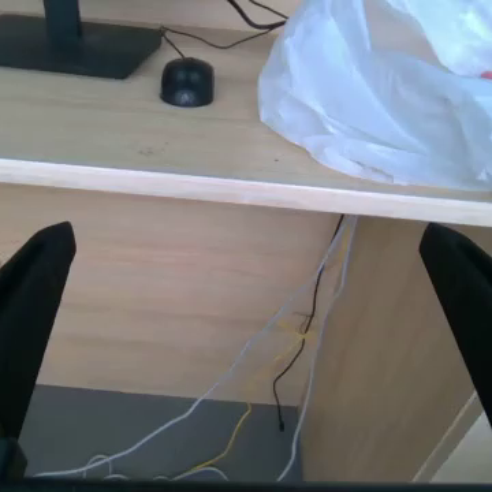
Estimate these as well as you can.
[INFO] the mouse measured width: 5 cm.
